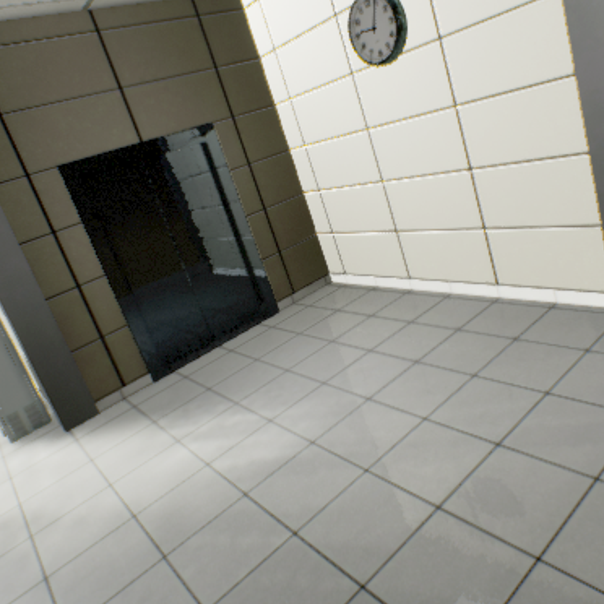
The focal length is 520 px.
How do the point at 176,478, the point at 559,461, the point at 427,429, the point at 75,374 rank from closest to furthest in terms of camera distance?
the point at 559,461, the point at 427,429, the point at 176,478, the point at 75,374

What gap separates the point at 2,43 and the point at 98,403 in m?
3.08

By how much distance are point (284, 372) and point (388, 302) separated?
1308mm

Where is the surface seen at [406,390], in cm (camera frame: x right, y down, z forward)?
(71, 57, 347)

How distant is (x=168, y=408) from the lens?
444 centimetres

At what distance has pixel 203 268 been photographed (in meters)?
5.37

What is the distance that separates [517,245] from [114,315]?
3513mm

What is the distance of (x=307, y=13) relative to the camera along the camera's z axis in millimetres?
4546

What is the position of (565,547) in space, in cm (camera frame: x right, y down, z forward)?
(104, 95, 206)

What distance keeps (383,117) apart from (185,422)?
3005mm

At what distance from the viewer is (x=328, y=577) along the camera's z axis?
2.34m

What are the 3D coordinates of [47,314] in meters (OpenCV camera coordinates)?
(-2.10, 0.07, 4.48)

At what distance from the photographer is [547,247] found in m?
3.74

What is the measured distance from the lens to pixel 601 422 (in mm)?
2597

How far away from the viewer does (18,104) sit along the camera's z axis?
420 cm

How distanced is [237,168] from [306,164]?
0.75 metres

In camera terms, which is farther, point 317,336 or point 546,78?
point 317,336

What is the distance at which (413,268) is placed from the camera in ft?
16.4

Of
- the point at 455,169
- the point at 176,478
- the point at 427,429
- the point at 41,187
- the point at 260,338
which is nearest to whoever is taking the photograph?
the point at 427,429

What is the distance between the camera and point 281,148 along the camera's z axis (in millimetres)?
5615

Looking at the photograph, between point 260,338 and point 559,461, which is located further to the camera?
point 260,338

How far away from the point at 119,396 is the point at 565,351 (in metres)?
3.75

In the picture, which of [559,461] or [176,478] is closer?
[559,461]
